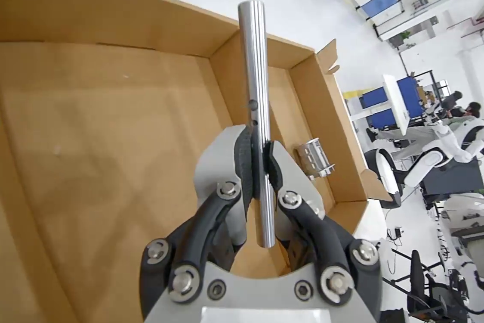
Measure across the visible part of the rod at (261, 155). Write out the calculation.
Real size ≈ 15.2 cm
Opposite edges: (250, 0), (268, 248)
Apparent size = √((268 - 250)² + (248 - 0)²) = 249 px
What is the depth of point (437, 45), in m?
5.019
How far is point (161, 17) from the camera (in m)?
0.177
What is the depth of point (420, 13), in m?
4.778
